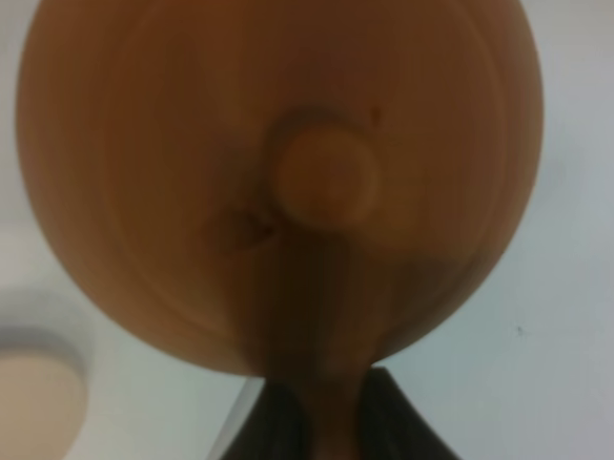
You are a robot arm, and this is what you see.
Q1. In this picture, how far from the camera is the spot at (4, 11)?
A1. 0.142 meters

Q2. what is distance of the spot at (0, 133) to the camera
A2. 0.160 meters

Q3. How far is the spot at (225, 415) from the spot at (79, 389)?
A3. 0.153 meters

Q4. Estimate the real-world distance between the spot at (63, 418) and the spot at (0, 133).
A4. 0.142 meters

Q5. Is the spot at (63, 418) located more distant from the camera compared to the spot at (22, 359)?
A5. yes

